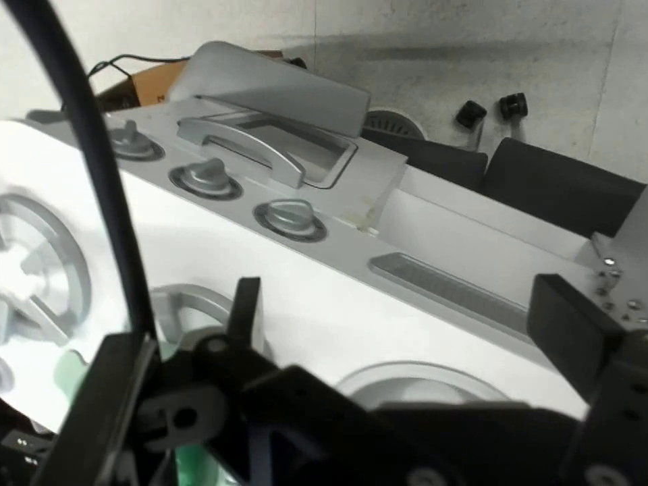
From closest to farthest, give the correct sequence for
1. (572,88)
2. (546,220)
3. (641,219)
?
(641,219) → (546,220) → (572,88)

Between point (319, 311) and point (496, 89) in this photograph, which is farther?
point (496, 89)

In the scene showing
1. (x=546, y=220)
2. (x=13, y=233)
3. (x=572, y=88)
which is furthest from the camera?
(x=572, y=88)

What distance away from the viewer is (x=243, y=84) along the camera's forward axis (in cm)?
55.0

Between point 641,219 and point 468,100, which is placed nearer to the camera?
point 641,219

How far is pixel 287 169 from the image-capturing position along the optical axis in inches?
16.89

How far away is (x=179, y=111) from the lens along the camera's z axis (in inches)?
20.26

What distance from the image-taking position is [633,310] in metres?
0.418

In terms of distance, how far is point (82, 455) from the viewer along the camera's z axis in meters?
0.080

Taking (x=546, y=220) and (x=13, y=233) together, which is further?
(x=546, y=220)

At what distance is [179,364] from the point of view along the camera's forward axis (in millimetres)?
114

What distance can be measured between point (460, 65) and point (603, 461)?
1.118 m

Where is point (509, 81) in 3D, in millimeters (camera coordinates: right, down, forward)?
(392, -342, 1059)

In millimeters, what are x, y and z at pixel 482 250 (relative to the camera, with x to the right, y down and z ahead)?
(177, 8, 559)

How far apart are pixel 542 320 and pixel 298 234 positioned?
21.7cm

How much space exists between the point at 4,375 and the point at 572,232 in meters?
0.674

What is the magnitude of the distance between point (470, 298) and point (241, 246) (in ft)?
0.537

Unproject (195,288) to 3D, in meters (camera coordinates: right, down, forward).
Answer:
(-0.094, 0.033, 0.358)

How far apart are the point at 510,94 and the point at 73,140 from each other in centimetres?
94.4

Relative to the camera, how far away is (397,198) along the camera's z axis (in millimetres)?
573

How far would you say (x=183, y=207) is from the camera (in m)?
0.341

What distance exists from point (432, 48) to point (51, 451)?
3.734ft

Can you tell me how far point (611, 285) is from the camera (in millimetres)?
483
